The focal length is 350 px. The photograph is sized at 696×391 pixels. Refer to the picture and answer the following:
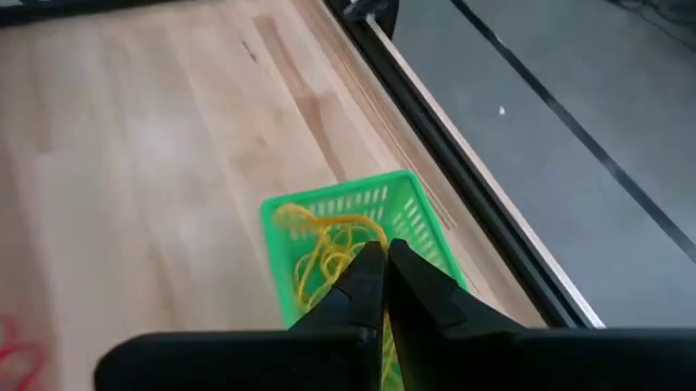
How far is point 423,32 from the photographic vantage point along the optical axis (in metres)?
1.910

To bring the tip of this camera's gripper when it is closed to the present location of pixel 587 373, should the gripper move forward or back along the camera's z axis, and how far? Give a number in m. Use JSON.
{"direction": "back", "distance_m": 0.073}

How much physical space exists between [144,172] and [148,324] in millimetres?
127

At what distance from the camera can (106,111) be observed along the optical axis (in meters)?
0.320

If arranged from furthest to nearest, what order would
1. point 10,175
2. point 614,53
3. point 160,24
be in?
1. point 614,53
2. point 160,24
3. point 10,175

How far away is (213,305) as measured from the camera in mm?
252

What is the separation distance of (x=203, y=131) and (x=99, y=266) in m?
0.138

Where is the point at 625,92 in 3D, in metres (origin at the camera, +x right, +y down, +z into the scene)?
(1.457, -0.556, 1.877)

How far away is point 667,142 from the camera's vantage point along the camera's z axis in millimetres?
1721

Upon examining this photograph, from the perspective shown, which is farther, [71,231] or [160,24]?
[160,24]

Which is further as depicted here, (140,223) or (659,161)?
(659,161)

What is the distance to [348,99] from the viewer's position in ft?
1.198

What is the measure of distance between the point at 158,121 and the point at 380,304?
1.075 feet

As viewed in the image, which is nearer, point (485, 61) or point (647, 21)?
point (485, 61)

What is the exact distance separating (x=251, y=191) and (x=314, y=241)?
0.073 meters

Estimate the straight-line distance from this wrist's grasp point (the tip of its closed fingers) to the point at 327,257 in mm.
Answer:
166

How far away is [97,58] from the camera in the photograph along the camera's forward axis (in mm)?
349

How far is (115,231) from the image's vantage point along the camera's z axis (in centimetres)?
26.8

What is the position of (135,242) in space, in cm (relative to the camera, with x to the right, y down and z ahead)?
(-16.7, 3.5, 26.6)

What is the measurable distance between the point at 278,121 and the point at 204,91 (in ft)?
0.265

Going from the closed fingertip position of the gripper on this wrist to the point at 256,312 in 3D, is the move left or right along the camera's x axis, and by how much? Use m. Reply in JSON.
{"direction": "left", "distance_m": 0.081}

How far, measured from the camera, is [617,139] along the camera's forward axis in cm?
169.4

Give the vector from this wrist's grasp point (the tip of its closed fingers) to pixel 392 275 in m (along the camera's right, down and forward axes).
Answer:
(-0.001, 0.001, -0.022)

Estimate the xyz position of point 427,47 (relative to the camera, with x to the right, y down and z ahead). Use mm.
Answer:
(385, -783, 1847)

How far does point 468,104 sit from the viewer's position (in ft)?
5.461

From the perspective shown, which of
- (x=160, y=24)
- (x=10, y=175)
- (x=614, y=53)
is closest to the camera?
(x=10, y=175)

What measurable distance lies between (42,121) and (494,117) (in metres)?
1.660
